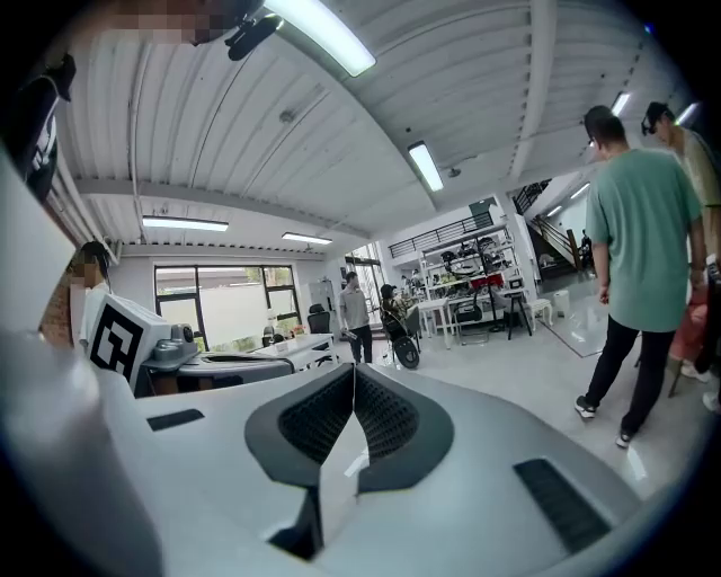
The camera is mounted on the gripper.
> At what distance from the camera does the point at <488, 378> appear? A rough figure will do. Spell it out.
one hundred forty centimetres
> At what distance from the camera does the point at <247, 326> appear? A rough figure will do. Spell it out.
three hundred seventy-seven centimetres
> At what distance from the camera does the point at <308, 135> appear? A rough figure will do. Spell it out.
one hundred forty-four centimetres
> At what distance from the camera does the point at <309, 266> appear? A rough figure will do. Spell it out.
five hundred twenty centimetres
